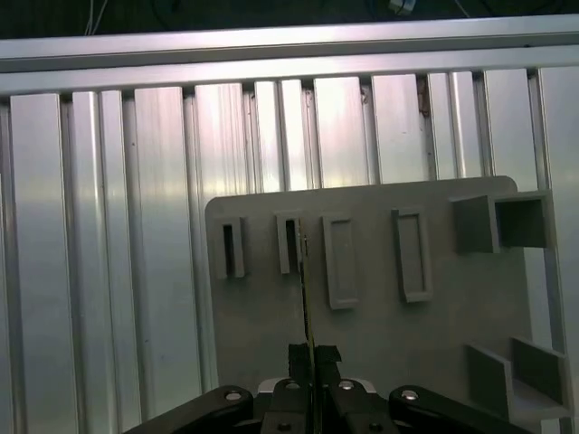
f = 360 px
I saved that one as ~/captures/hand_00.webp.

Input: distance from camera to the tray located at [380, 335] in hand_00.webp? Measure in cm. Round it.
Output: 23
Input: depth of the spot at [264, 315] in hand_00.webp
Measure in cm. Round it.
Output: 23
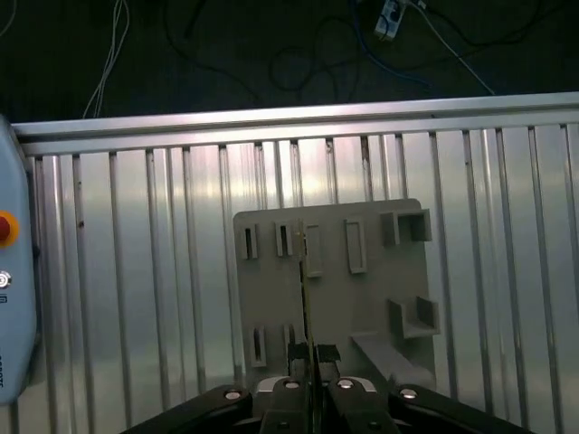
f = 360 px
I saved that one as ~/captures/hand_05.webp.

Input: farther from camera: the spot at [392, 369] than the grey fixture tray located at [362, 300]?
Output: no
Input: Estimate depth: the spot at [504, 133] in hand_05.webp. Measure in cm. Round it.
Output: 41
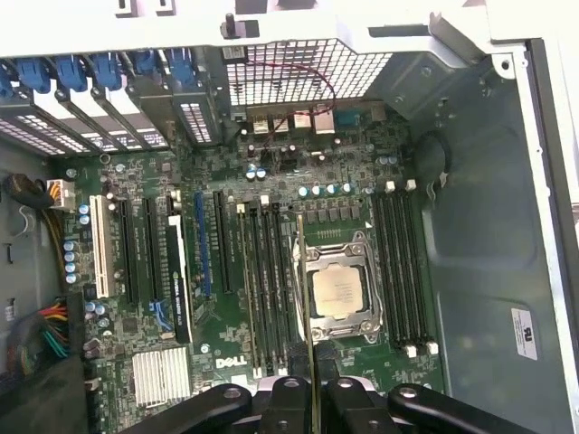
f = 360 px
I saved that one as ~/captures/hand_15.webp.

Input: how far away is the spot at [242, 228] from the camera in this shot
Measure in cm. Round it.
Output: 32
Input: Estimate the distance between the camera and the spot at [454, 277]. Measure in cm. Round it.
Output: 30
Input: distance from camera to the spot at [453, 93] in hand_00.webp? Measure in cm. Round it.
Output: 25
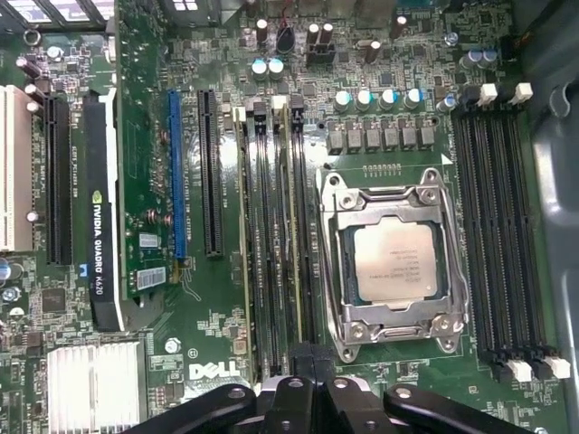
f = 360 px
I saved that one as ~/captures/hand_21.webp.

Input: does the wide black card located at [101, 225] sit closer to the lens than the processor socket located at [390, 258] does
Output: yes
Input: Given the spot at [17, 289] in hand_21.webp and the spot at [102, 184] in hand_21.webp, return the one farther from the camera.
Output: spot at [17, 289] in hand_21.webp
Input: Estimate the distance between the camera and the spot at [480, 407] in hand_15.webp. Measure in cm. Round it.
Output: 28
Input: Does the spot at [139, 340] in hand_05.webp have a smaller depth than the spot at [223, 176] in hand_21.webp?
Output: no
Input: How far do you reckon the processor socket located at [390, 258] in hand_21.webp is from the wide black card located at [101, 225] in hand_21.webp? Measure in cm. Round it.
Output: 14
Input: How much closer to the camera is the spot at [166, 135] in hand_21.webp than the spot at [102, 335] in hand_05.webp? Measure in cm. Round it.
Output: 20
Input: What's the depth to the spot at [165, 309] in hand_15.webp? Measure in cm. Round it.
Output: 30
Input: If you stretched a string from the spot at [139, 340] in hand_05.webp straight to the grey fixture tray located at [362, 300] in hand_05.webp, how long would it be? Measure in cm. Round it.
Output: 24
